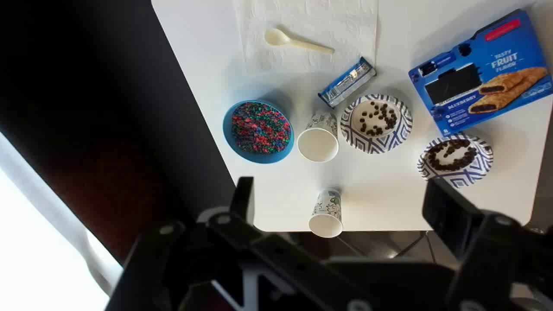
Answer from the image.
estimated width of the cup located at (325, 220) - 7 centimeters.
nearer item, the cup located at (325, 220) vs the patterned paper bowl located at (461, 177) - The patterned paper bowl.
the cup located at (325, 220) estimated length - 12 centimeters.
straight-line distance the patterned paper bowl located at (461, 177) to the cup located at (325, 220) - 34 centimeters.
